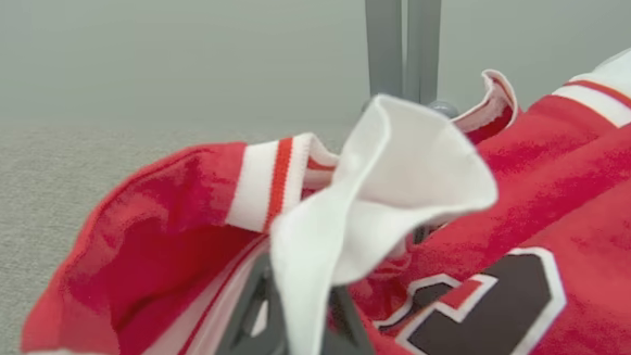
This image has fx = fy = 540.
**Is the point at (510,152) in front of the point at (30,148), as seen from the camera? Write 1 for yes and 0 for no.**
1

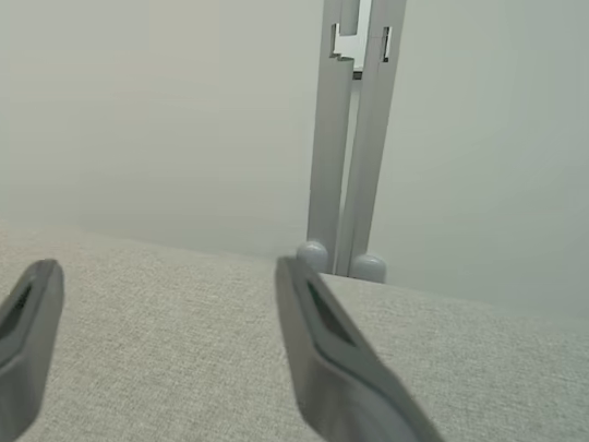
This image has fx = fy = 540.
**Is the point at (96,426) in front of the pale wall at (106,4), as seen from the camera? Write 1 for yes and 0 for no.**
1

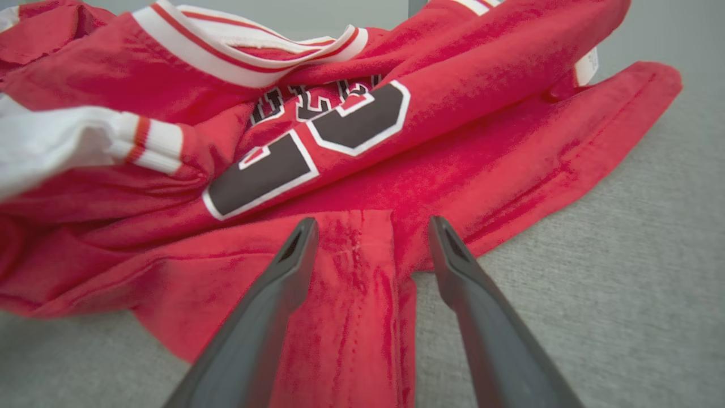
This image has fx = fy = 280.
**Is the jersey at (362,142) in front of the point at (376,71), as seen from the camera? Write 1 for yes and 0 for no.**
1

